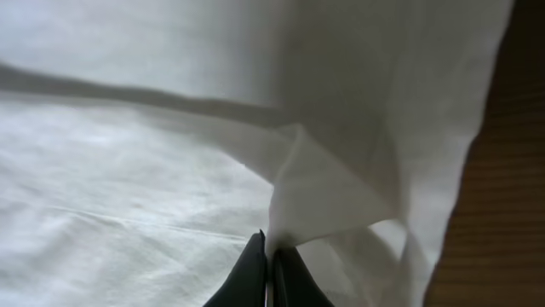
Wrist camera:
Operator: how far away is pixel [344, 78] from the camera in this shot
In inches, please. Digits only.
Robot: 3.5
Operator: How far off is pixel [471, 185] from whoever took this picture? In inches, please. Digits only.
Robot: 4.3
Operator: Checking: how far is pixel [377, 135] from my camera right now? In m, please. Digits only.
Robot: 0.093
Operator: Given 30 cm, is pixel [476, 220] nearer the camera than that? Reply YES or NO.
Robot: YES
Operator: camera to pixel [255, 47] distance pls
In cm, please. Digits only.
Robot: 8.8
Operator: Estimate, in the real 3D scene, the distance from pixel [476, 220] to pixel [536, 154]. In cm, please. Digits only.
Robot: 3.3
